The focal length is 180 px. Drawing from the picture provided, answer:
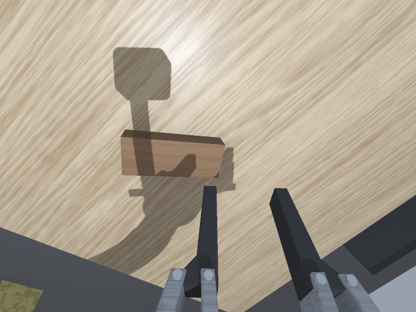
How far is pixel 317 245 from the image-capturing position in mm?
414

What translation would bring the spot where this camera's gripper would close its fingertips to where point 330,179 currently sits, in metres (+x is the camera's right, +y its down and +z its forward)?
(0.189, 0.011, 0.183)

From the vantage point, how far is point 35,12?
0.161 meters

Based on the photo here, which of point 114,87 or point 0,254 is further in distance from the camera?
point 0,254

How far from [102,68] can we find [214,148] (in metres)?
0.145

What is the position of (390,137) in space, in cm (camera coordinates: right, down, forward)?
(31.0, -3.1, 31.3)

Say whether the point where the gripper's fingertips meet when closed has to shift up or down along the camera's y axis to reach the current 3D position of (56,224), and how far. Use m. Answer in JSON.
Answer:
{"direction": "down", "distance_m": 0.065}

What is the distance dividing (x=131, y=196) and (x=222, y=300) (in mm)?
365

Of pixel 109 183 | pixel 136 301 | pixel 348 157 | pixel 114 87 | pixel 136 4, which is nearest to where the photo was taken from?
pixel 136 4

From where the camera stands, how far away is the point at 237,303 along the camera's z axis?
0.459 metres

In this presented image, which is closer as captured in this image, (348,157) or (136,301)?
(348,157)

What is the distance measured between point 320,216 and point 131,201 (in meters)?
0.355

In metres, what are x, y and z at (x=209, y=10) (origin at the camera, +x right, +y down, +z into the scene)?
(0.001, -0.146, 0.185)

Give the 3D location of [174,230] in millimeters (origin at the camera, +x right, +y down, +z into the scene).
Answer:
(-56, 125, 308)

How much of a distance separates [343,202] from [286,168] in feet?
0.571

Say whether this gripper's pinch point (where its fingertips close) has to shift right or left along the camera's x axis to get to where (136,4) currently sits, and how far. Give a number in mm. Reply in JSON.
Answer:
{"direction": "left", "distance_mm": 95}

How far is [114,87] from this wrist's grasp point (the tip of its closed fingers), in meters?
0.174

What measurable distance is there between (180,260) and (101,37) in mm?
356

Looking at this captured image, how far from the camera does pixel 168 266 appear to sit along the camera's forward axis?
1.133ft

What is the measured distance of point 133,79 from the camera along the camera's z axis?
0.651 ft

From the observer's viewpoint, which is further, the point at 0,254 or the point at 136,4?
the point at 0,254

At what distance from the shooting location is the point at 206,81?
0.214 m

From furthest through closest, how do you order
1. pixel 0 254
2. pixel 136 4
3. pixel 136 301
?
pixel 136 301 → pixel 0 254 → pixel 136 4

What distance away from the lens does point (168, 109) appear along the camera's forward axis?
0.219m

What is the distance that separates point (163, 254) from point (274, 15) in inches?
14.98

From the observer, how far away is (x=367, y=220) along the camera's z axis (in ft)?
1.347

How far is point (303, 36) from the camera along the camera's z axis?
213mm
